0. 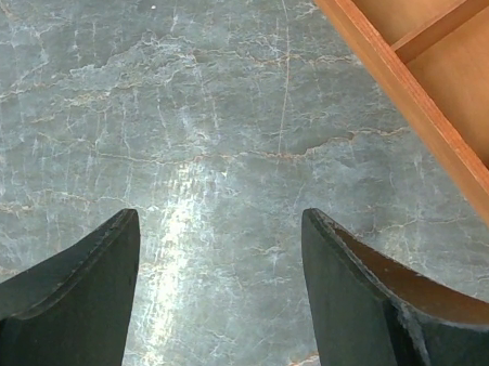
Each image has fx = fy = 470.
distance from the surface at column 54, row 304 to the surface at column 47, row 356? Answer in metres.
0.008 m
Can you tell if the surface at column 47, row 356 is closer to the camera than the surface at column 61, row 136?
yes
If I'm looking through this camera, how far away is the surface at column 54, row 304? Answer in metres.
0.075 m
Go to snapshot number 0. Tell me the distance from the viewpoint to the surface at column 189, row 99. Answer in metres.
0.312 m
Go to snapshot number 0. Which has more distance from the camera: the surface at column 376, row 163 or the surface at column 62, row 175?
the surface at column 62, row 175
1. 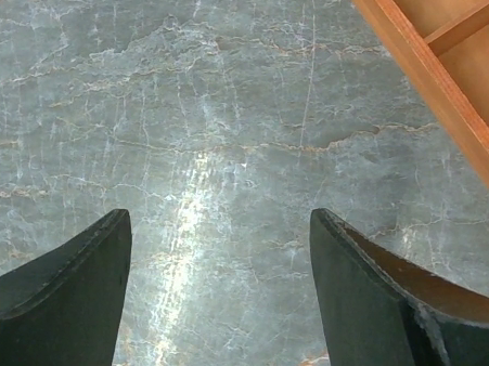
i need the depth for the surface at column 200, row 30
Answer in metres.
0.307 m
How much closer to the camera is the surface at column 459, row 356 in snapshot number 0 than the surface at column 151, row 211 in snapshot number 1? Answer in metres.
0.261 m
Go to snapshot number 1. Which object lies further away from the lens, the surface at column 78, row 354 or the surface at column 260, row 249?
the surface at column 260, row 249
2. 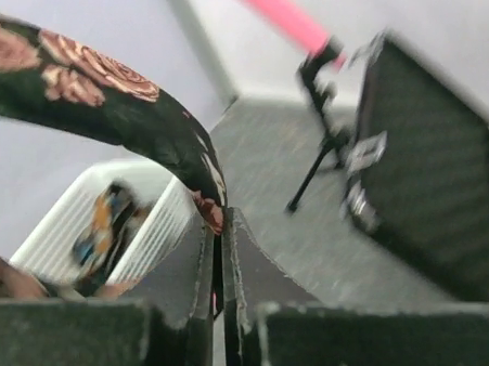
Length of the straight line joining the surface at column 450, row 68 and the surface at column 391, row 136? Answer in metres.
0.310 m
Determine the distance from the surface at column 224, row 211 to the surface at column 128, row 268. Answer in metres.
0.560 m
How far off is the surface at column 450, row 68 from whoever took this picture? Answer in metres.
0.709 m
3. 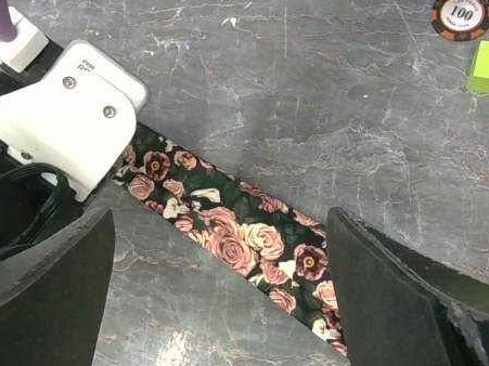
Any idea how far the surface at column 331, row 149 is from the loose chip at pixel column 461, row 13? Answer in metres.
0.128 m
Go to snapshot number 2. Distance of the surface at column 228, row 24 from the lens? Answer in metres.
0.938 m
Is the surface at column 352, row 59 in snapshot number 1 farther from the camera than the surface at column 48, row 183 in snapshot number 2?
no
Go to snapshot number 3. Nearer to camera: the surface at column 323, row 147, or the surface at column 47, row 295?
the surface at column 47, row 295
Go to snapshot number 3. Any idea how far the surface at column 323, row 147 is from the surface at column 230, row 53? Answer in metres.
0.107 m
